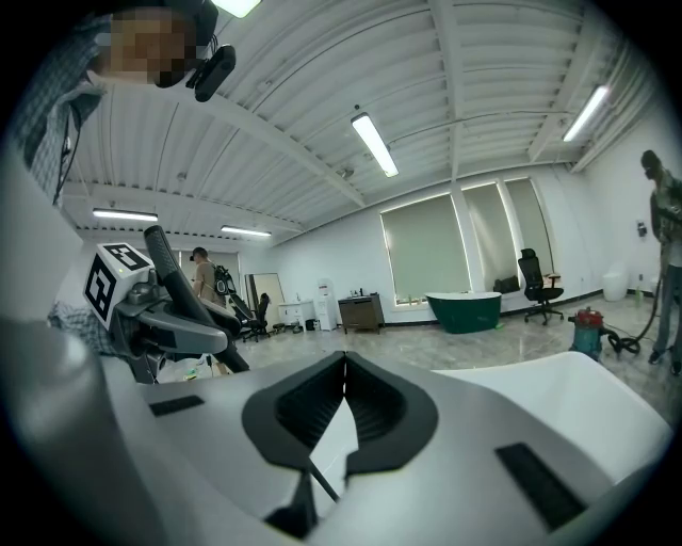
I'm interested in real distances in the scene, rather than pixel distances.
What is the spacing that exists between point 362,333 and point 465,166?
406.3cm

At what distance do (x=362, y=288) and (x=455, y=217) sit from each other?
2647 mm

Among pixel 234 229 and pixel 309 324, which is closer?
pixel 234 229

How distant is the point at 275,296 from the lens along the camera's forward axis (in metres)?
4.970

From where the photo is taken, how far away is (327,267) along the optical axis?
431.1 centimetres

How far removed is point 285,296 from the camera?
512.0 centimetres

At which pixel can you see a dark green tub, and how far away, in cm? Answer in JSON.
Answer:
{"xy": [464, 312], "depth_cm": 217.8}

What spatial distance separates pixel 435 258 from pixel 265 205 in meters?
3.814

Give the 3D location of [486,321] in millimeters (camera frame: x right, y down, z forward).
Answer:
(2304, 832, 2023)

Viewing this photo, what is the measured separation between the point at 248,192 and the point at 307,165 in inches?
54.20

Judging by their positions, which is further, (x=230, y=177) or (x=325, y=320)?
(x=325, y=320)

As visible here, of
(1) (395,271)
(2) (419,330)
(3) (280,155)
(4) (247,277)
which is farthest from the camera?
(4) (247,277)

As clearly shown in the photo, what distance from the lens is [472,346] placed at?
5.737 feet

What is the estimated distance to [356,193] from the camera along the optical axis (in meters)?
3.181

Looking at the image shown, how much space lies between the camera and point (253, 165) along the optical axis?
195.7cm

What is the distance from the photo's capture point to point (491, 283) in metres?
2.503

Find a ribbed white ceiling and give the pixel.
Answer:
(321, 108)

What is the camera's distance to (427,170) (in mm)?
2681

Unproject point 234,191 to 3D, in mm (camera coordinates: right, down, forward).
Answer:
(-1968, -1422, 2395)
